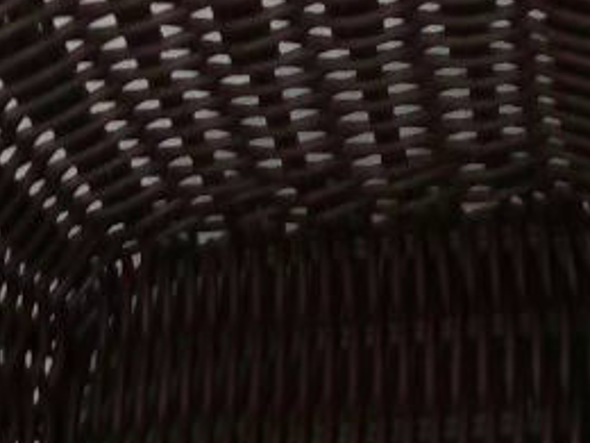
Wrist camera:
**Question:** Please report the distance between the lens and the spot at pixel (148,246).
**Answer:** 35 centimeters

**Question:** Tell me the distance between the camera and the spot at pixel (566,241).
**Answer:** 31 centimeters

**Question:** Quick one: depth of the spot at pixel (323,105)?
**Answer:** 31 centimeters

